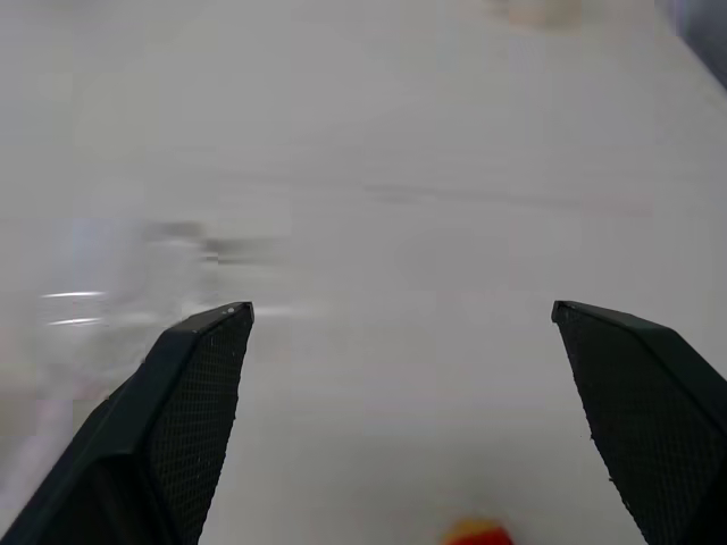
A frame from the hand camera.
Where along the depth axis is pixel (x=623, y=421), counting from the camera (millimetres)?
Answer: 76 millimetres
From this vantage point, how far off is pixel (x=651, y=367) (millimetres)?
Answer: 69 millimetres
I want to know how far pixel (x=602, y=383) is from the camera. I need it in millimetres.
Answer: 82 millimetres
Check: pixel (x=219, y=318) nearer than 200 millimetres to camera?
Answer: yes
